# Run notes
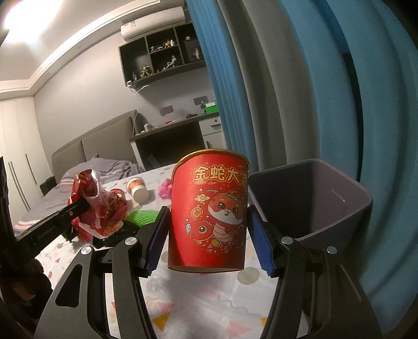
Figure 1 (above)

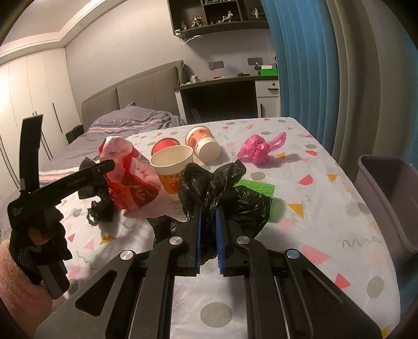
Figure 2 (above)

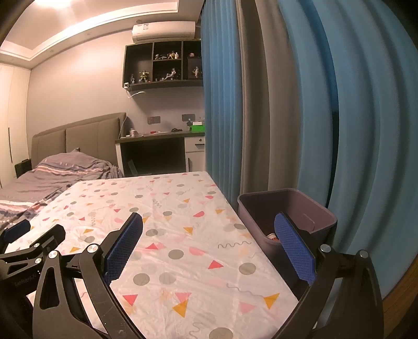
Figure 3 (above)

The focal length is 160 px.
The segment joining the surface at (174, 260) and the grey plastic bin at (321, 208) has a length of 36.7 centimeters.
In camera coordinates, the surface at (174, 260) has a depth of 27.0 centimeters.
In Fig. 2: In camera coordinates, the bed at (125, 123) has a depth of 152.7 centimeters.
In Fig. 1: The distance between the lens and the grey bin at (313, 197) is 39.0 centimeters.
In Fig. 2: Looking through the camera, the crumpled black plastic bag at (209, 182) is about 15.1 centimeters away.
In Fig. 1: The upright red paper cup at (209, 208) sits 9.4 centimeters from the camera.
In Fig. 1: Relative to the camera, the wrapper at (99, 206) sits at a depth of 15.9 centimeters.
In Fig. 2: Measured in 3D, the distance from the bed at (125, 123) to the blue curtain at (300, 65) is 164.5 centimeters.
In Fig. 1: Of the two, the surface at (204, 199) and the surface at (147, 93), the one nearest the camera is the surface at (204, 199).
